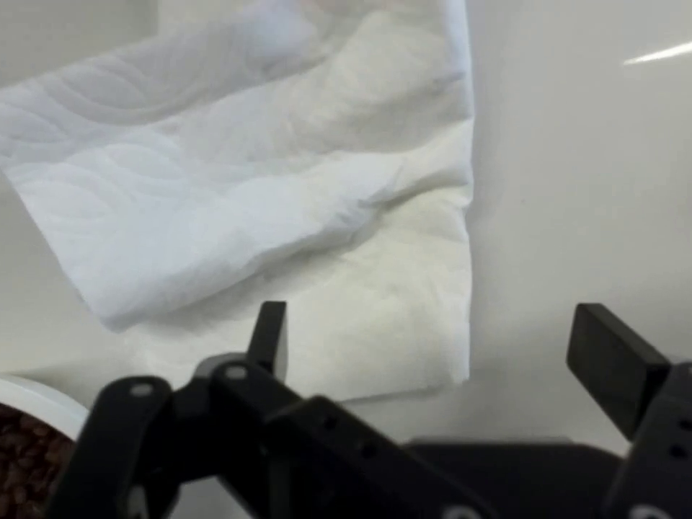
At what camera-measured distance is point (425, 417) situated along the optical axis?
26.4cm

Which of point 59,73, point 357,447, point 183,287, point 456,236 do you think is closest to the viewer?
point 357,447

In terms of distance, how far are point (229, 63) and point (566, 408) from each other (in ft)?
0.76

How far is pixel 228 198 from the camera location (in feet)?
0.62

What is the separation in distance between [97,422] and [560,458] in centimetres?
8.3

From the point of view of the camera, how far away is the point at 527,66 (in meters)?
0.23

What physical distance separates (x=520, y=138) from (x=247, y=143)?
0.12 metres

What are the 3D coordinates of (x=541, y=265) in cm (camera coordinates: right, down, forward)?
(9.2, 0.3, 25.2)

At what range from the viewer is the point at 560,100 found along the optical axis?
0.23 meters

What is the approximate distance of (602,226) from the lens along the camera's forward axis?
0.826 feet

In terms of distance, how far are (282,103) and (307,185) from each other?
31mm

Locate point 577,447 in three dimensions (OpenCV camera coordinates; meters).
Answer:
(0.042, 0.034, 0.097)

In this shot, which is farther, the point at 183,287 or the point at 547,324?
the point at 547,324

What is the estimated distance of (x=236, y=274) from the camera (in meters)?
0.19

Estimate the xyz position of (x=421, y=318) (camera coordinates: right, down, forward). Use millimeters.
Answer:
(32, 25, 225)

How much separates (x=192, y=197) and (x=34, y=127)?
0.168 feet

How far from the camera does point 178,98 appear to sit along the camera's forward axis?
17.2cm

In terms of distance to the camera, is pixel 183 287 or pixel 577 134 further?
pixel 577 134

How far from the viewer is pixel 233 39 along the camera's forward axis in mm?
167

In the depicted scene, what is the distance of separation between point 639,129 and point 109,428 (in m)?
0.24

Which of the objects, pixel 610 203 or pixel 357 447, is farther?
pixel 610 203

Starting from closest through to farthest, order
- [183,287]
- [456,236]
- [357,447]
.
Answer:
[357,447] → [183,287] → [456,236]

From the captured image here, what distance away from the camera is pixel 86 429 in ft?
0.31
